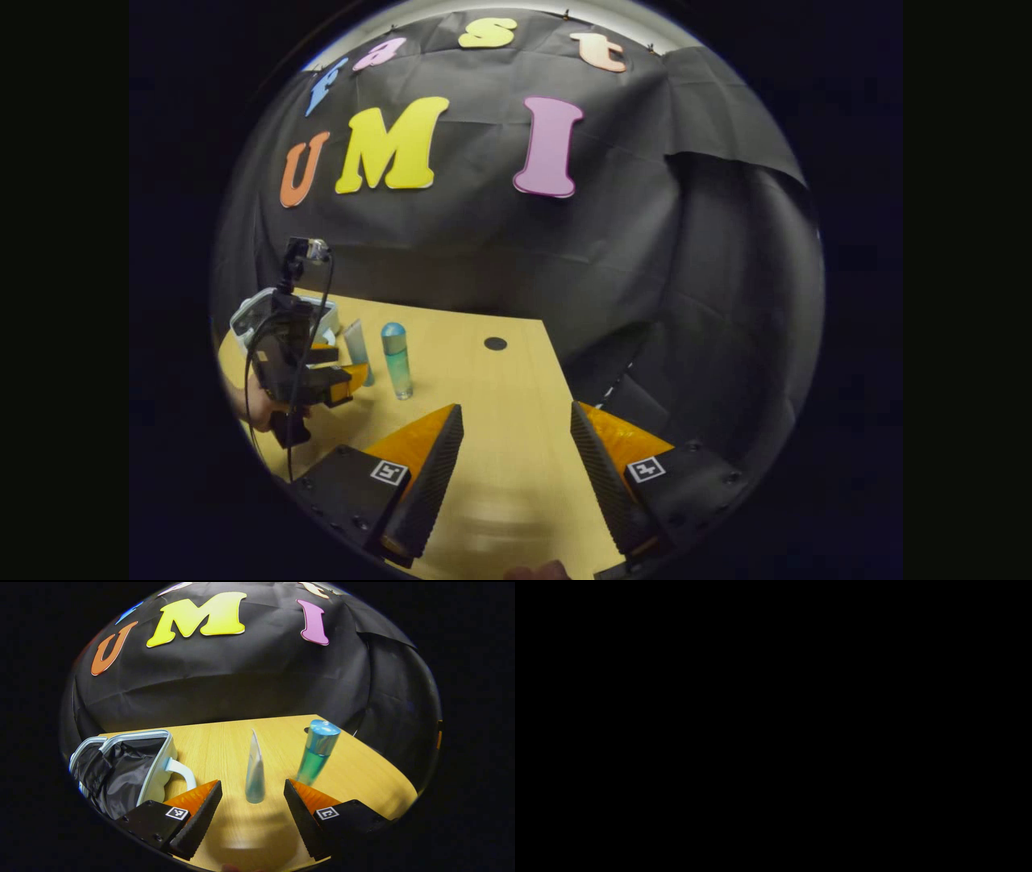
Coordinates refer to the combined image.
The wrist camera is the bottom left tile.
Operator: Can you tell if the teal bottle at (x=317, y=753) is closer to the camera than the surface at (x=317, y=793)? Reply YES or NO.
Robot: NO
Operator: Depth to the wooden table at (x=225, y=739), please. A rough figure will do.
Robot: 35cm
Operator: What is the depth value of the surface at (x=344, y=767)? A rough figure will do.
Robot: 25cm
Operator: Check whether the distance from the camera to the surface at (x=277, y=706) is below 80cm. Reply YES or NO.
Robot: YES
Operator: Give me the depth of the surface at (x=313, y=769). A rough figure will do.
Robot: 14cm
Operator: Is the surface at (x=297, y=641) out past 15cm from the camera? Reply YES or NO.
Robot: YES
